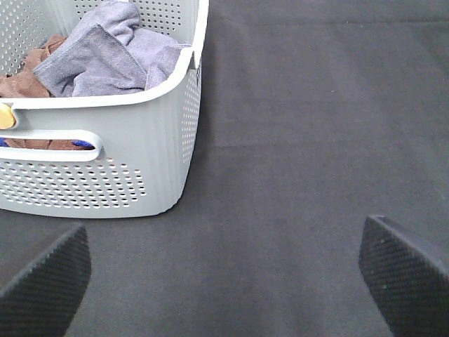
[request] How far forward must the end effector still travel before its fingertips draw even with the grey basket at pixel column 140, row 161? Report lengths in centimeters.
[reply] 18.8 cm
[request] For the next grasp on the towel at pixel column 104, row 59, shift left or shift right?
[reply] left
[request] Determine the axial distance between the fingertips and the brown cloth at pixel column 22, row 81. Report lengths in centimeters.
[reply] 35.7 cm
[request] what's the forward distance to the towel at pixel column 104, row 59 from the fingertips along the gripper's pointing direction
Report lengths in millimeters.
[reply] 349 mm
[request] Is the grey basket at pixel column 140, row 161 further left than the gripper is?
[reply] yes
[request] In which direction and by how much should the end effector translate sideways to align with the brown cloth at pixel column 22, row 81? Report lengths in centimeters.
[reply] 25.4 cm left
